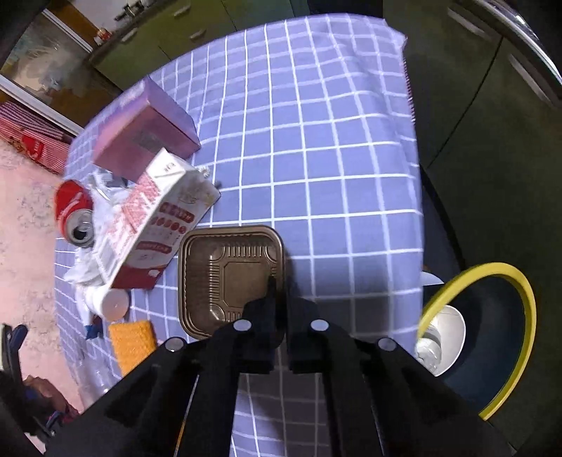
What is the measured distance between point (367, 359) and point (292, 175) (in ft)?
0.444

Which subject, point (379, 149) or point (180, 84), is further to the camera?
point (180, 84)

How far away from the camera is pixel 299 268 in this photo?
150 millimetres

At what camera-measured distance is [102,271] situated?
0.134 metres

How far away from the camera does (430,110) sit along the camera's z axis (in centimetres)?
49.1

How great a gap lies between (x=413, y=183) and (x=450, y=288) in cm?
10.7

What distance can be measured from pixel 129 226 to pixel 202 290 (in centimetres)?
7.4

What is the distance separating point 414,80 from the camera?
474 millimetres

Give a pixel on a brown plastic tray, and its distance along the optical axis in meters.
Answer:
(228, 278), 0.142 meters

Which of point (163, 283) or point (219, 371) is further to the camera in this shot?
point (163, 283)

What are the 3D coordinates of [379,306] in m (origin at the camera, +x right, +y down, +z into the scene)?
(0.068, 0.052, 0.130)

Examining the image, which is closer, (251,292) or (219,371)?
(219,371)

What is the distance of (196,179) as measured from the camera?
14.2cm

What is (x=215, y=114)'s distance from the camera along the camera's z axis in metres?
0.197

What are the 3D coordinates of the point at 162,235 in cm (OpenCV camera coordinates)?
(-9.2, 0.3, 15.1)

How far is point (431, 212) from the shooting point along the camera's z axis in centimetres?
76.3

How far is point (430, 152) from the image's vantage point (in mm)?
616

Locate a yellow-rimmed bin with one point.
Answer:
(485, 338)

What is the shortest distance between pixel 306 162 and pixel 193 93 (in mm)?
179
